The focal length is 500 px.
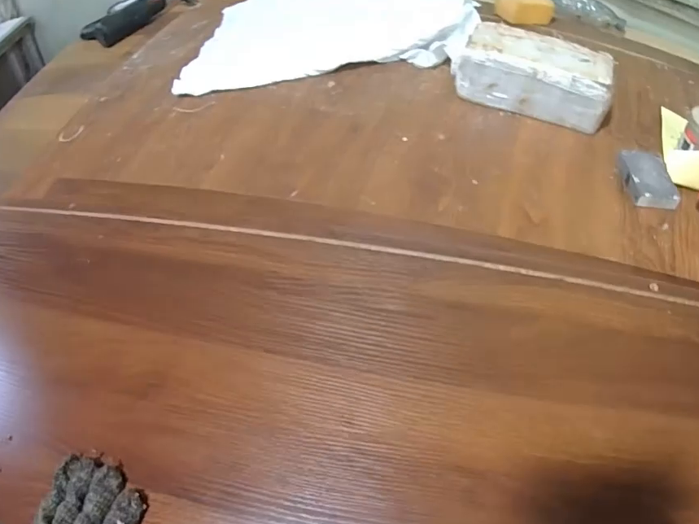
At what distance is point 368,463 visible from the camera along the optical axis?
0.335 metres

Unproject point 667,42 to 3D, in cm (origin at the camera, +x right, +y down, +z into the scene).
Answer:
(70.1, -55.0, 92.0)

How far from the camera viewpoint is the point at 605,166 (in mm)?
662

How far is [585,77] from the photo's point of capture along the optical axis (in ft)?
2.127

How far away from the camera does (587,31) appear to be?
948 millimetres

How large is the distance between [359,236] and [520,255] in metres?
0.148

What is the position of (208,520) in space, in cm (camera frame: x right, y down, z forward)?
(-11.2, 18.2, 32.3)

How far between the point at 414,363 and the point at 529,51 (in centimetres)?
54.2

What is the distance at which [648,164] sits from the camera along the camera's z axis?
2.058ft

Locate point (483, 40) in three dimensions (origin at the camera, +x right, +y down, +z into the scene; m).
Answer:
(0.186, -0.345, 0.696)

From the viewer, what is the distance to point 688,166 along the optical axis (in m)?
0.615

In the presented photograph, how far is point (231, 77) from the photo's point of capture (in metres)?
0.857

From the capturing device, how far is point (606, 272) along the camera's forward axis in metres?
0.425

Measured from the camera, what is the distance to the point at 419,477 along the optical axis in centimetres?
32.3
